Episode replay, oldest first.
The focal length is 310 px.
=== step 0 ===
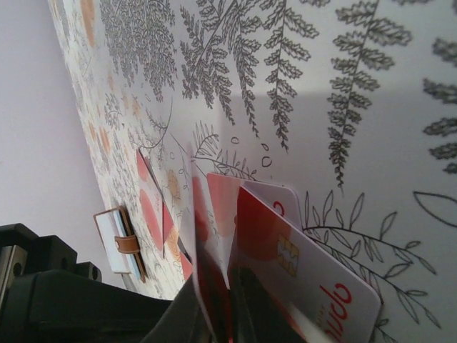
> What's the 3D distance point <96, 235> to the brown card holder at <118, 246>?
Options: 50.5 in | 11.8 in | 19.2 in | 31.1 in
19.2 in
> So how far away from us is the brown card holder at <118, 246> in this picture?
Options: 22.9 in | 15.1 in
15.1 in
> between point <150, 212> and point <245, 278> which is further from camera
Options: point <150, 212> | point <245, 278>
point <150, 212>
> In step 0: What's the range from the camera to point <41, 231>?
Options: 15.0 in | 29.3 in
29.3 in
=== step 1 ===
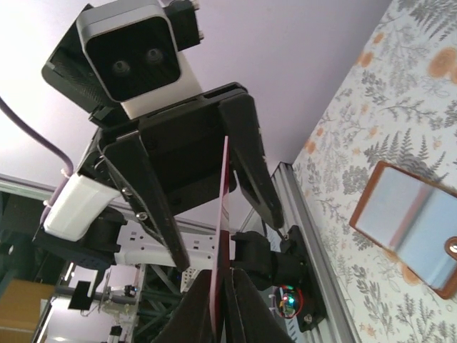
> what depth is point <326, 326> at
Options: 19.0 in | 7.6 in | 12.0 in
19.0 in
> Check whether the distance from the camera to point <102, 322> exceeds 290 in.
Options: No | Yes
No
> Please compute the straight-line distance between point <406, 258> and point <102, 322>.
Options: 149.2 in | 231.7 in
149.2 in
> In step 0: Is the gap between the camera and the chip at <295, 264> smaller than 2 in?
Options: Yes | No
No
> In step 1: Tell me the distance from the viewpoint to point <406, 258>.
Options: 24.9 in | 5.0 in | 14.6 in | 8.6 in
14.6 in
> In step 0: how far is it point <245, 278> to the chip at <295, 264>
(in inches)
0.6 in
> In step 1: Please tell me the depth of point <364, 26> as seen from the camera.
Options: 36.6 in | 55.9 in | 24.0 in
24.0 in
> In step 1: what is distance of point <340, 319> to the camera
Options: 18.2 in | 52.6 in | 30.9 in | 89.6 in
18.2 in
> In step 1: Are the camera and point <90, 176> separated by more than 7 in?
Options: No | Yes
Yes
